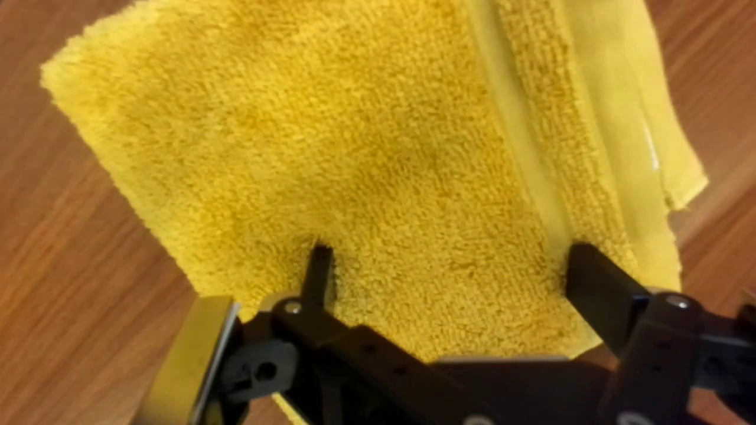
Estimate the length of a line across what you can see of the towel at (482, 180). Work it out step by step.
Physical size ≈ 22.9 cm
Edge pixels: (113, 180), (707, 180)
Apparent size = 707 - 113 = 594 px
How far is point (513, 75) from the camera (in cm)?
14.4
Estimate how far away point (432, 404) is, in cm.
7.2
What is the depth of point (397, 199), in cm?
15.5
